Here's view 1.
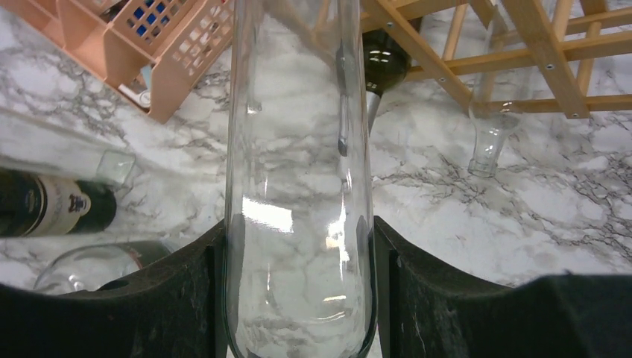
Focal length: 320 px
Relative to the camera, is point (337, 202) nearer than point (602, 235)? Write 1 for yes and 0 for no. 1
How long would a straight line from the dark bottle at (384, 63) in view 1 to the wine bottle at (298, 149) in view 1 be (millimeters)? Roughly 270 millimeters in a straight line.
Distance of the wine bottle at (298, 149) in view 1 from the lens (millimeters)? The wine bottle at (298, 149) in view 1 sits about 132 millimeters away.
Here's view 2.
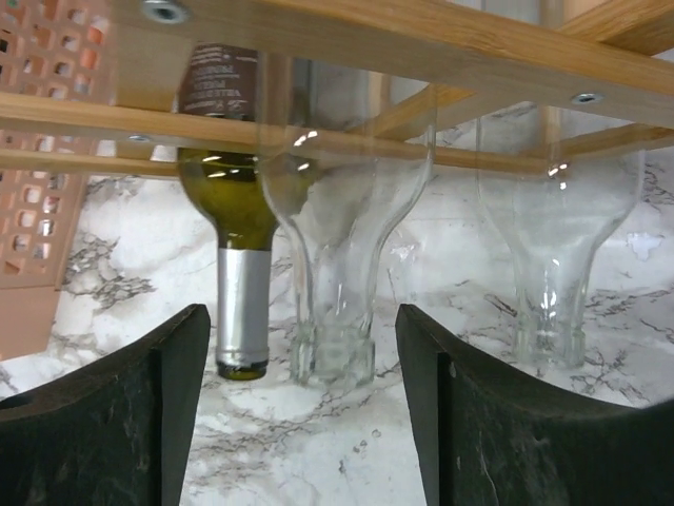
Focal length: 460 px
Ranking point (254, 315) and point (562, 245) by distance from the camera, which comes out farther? Point (254, 315) lies farther out.
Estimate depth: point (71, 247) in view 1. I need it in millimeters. Around 450 millimeters.
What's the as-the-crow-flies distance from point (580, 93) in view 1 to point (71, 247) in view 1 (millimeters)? approx 652 millimeters
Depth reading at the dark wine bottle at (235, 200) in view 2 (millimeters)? The depth is 226 millimeters.
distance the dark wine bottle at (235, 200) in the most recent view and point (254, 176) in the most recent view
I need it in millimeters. Approximately 15 millimeters.
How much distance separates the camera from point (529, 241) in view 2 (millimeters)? Point (529, 241) in view 2 sits about 208 millimeters away.
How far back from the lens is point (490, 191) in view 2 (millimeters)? Estimated at 218 millimeters.
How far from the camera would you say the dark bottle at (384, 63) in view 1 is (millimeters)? Its depth is about 360 millimeters.
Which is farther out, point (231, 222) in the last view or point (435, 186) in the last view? The farther one is point (435, 186) in the last view.
